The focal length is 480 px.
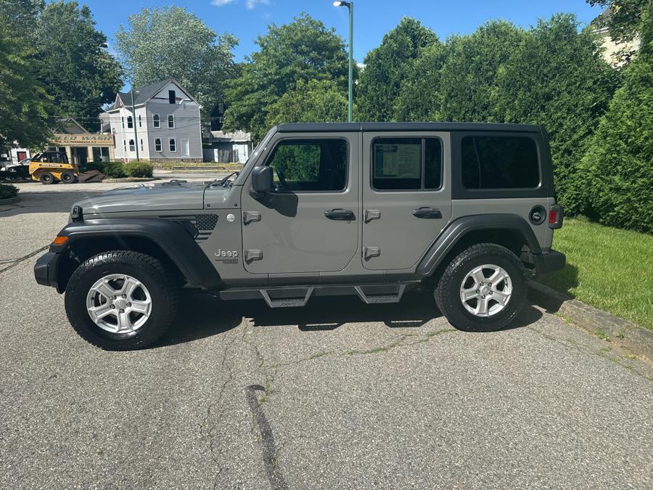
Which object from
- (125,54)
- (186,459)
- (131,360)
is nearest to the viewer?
(186,459)

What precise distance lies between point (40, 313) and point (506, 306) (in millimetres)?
4810

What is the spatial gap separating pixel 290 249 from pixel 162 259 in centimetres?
116

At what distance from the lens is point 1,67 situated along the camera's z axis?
16.0 meters

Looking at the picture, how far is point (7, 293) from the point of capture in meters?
5.88

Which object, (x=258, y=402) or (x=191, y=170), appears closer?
(x=258, y=402)

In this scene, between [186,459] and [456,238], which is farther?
[456,238]

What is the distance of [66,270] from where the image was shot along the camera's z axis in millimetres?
4273

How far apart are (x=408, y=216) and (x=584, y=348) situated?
6.27ft

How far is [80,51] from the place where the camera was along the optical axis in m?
68.6

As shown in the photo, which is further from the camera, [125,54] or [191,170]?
[125,54]

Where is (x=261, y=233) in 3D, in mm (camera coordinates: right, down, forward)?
(-567, -101, 4152)

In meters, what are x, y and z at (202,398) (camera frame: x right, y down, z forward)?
(-0.86, 1.06, 3.30)

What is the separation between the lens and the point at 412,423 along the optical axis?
117 inches

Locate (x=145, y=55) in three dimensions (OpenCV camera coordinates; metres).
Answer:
(-25.12, -26.27, 66.00)

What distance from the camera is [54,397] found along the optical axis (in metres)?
3.31

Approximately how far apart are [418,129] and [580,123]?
660 cm

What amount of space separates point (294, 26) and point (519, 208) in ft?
163

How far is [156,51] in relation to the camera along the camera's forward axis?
65.1 meters

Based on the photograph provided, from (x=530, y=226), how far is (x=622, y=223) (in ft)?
19.0

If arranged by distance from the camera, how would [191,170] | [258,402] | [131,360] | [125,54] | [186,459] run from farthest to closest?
[125,54]
[191,170]
[131,360]
[258,402]
[186,459]

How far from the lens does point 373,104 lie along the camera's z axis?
56.2 feet

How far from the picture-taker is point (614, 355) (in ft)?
13.1
